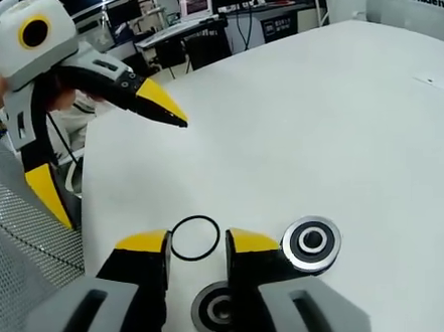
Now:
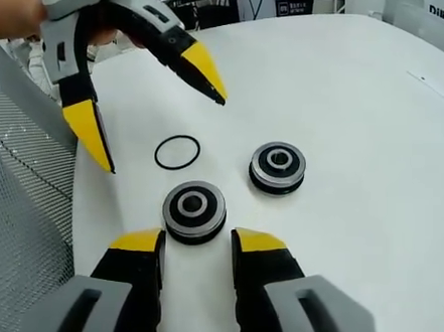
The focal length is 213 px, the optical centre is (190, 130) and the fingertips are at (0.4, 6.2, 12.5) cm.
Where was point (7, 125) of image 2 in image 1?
[0, 205]
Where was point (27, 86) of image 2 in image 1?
[10, 160]
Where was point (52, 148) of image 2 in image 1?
[49, 222]
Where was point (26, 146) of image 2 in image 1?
[24, 223]
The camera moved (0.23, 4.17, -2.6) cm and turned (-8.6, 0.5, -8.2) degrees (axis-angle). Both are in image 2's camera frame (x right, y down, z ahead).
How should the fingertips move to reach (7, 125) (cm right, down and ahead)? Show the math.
Same point in image 1: (0, 205)
Lens distortion: too large to triangulate
Estimated depth ≈ 18.0 cm
Right of the camera ≈ -21.3 cm
Down from the camera ≈ -0.6 cm
Offset = (right, down, depth) − fingertips = (-21.3, -0.6, 18.0) − (0.4, 6.2, 12.5) = (-21.7, -6.8, 5.5) cm
If I closed now, would that point be between the fingertips? no
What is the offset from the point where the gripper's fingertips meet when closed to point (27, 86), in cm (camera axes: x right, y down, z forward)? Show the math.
Same point in image 1: (10, 160)
Lens distortion: too large to triangulate
Estimated depth ≈ 21.8 cm
Right of the camera ≈ -21.6 cm
Down from the camera ≈ -5.9 cm
Offset = (right, down, depth) − fingertips = (-21.6, -5.9, 21.8) − (0.4, 6.2, 12.5) = (-22.0, -12.1, 9.3) cm
If I closed now, would that point be between the fingertips? no
